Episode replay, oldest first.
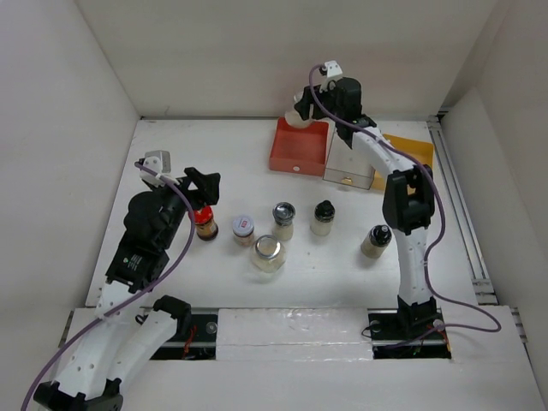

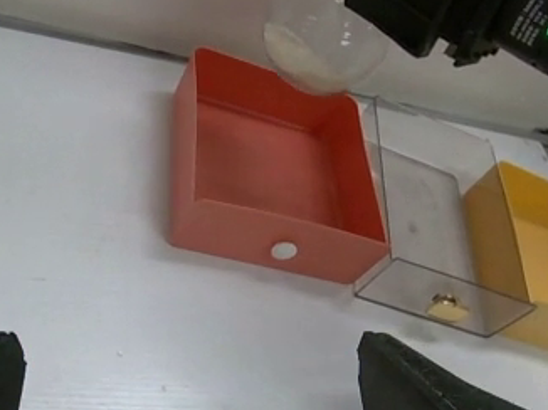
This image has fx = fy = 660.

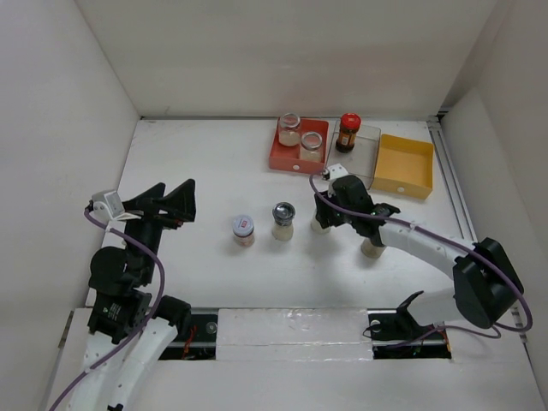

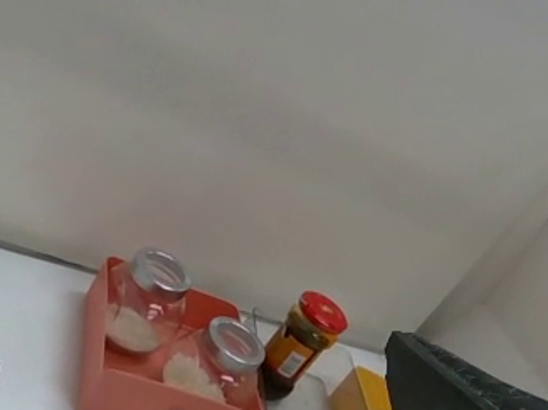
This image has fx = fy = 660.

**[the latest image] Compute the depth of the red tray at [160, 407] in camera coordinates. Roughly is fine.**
61 cm.

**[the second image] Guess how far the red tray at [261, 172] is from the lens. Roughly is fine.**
65 cm.

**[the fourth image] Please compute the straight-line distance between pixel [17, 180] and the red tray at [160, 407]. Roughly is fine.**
31 cm.

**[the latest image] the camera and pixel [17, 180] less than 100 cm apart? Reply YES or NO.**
YES.

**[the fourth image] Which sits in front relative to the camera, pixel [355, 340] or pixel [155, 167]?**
Pixel [155, 167].

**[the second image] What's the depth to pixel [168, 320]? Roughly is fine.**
50 cm.

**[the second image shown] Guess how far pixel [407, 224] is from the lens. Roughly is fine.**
72 cm.

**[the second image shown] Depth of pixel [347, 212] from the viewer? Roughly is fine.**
65 cm.

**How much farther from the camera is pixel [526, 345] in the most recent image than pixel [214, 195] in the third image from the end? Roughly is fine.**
43 cm.

